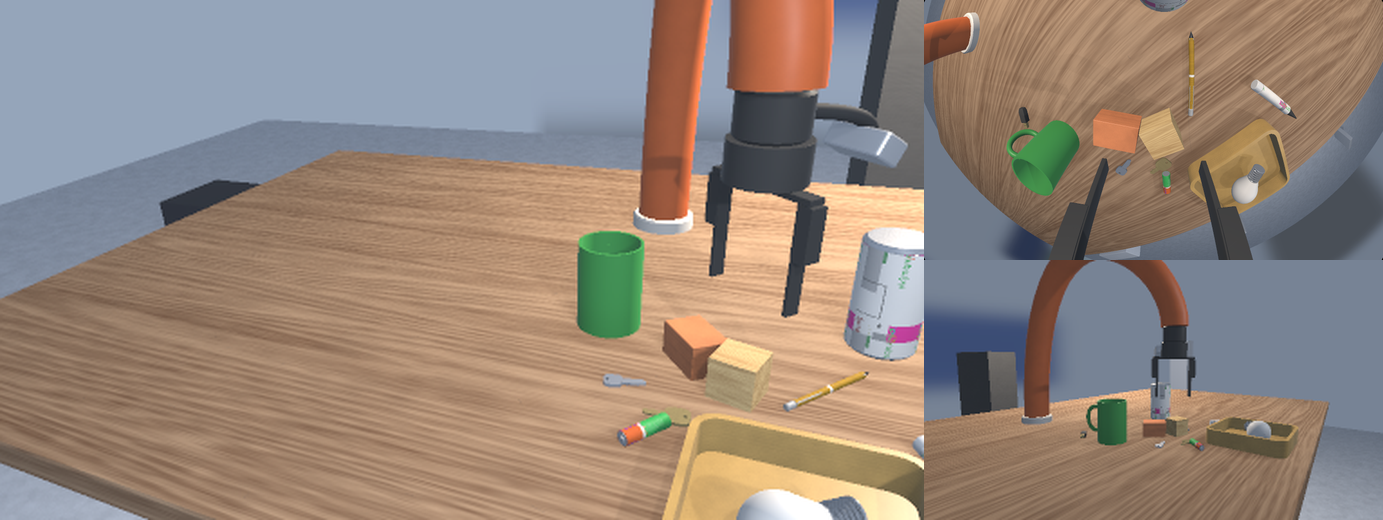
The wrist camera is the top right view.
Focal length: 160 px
Input: Is the pen near column 1190, row 74 on the left or right of the gripper as seen in the photo?
Output: Right
Input: Which way must you shift to be aligned with the marker near column 1271, row 97: left or right?
Output: Right
Input: Nearest to the fingers out of the block near column 1161, row 134 and the battery?
Output: The block
Input: How big is the gap between the gripper tips and the key near column 1161, row 165?
Output: 5.1 inches
